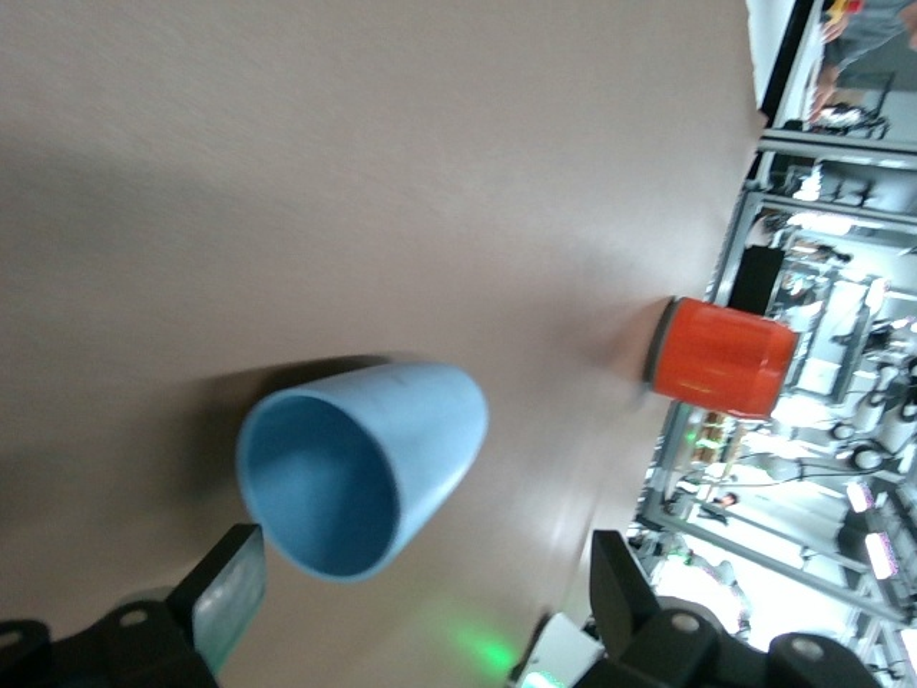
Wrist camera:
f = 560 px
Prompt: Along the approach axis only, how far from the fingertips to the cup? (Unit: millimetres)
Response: 99 millimetres

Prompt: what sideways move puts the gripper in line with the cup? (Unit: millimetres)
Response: left: 38 millimetres

